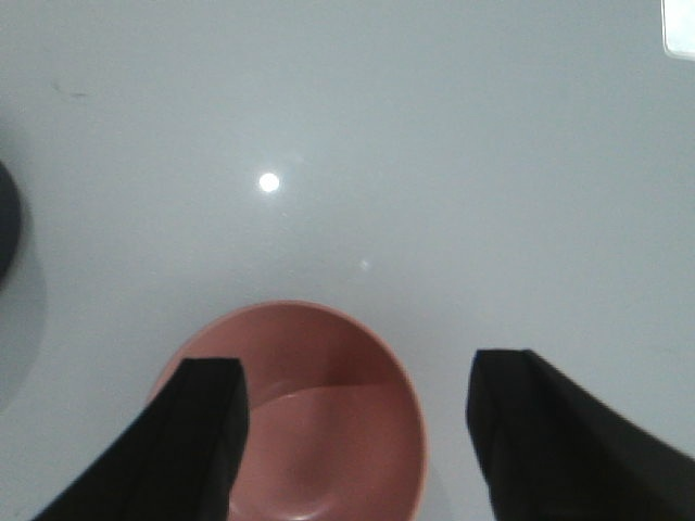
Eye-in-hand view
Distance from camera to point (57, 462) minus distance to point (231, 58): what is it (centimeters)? -10.7
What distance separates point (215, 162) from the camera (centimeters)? 36.9
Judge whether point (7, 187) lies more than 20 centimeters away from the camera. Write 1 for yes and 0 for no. 1
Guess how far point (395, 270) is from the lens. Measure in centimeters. 33.1
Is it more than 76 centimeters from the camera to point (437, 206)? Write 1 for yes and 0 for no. 0
